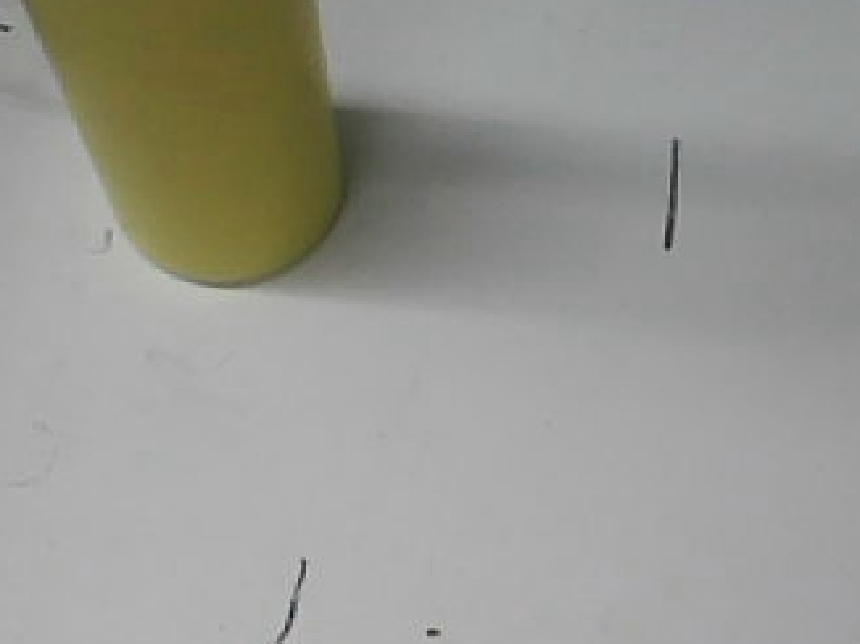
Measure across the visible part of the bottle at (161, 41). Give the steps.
Real span ≈ 5.8 cm
Endpoints: (48, 59), (317, 18)
Apparent span = √((317 − 48)² + (59 − 18)²) = 272 px
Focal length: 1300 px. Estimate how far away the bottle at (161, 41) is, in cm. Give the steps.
Distance = focal length × real span / apparent span = 1300 × 5.8 / 272 = 27.7 cm
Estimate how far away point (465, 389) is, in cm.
34.1
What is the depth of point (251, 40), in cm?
27.7
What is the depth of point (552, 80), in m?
0.386
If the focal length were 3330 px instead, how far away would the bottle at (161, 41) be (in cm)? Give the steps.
Distance = focal length × real span / apparent span = 3330 × 5.8 / 272 = 71.0 cm
